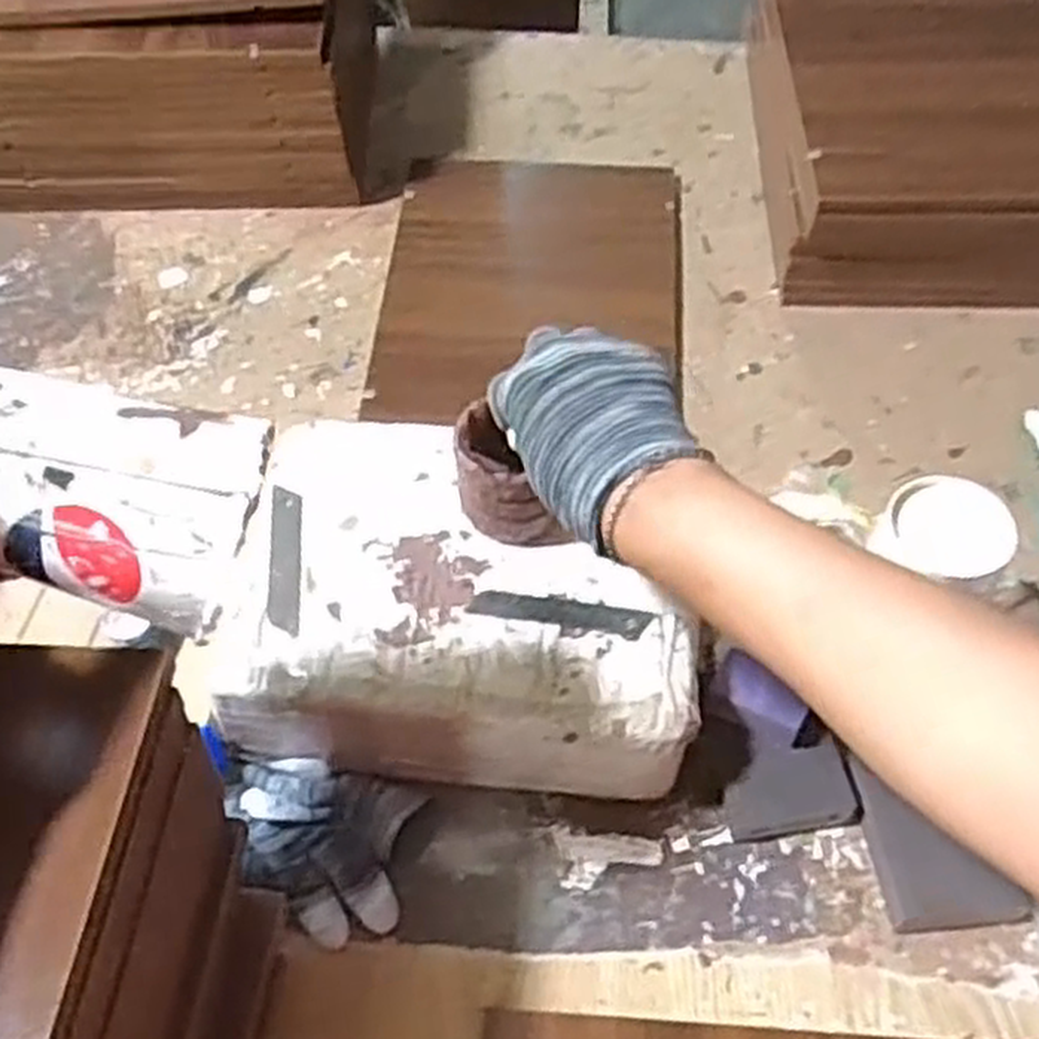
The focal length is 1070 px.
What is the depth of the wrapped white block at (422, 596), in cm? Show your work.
Opposite edges: (213, 637), (699, 634)
True size ~ 28.8 cm
Size in pixels = sqrt((699 - 213)**2 + (637 - 634)**2) = 486 px
Distance from the camera = focal length * true size / size in pixels = 1070 * 28.8 / 486 = 63.4 cm
